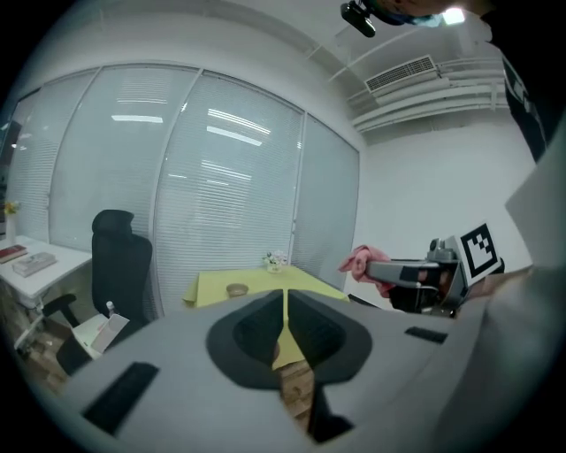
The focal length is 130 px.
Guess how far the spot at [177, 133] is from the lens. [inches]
Approximately 26.0in.
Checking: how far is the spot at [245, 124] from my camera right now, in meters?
About 0.910m from the camera.
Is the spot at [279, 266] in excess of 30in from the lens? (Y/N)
Y
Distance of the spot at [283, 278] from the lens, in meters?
Close to 0.927m.
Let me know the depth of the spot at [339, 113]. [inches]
57.3in from the camera.
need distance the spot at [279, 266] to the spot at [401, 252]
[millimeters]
Close to 1528mm.
